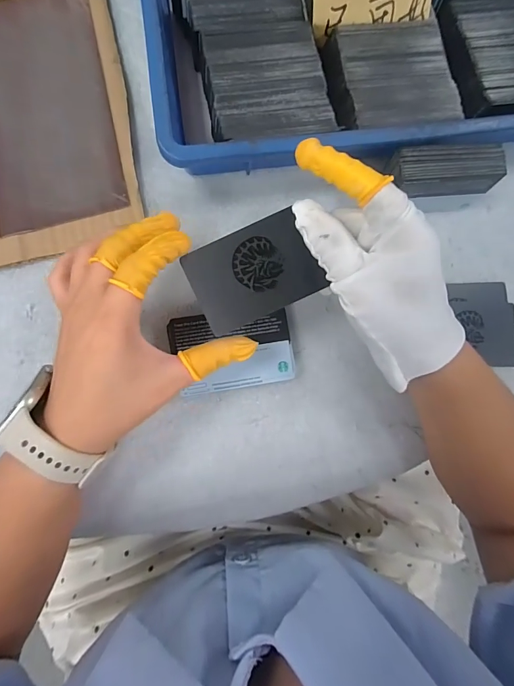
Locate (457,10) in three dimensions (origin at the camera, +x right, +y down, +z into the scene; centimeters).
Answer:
(15.9, -26.3, 24.6)

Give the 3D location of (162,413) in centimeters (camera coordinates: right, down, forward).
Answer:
(-7.2, 4.8, 30.2)

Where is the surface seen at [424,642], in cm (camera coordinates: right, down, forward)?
(9.3, 15.9, 24.4)

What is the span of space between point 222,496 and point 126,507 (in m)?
0.07

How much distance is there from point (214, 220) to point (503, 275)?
25.4cm

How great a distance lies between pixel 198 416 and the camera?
305 mm

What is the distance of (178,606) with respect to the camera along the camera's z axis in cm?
28.2

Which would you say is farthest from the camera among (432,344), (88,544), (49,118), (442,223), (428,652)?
(88,544)

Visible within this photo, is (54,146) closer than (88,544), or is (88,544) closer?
(54,146)

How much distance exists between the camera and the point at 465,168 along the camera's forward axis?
0.26 m

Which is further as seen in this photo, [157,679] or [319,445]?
[319,445]

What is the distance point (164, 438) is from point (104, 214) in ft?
0.58

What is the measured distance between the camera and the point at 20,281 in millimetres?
281

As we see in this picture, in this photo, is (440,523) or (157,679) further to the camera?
(440,523)

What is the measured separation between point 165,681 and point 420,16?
1.476 feet

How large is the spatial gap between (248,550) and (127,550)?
0.17 m

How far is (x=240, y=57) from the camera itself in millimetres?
231

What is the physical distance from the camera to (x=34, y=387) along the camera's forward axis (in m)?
0.22

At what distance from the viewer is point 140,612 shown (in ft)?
0.91

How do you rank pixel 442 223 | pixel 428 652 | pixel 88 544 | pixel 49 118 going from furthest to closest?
pixel 88 544 > pixel 442 223 > pixel 49 118 > pixel 428 652

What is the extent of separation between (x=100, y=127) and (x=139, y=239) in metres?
0.14

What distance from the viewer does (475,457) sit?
0.27 meters

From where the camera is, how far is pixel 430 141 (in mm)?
249
